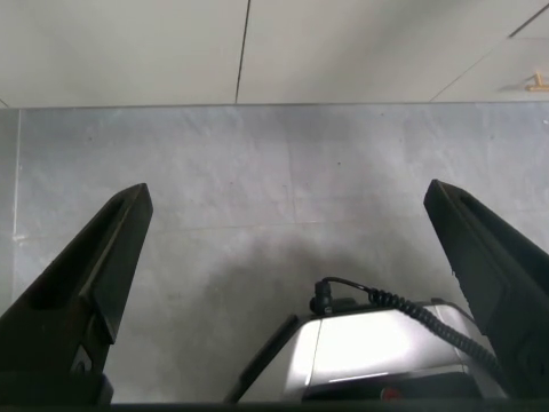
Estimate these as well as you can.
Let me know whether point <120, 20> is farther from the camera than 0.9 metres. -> Nope.
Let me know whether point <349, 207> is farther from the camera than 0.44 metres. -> Yep.
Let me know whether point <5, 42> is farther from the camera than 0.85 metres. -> Nope.
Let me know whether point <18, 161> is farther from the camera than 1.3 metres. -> Nope.
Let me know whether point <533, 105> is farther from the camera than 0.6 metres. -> Yep.
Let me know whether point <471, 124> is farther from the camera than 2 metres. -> Nope.
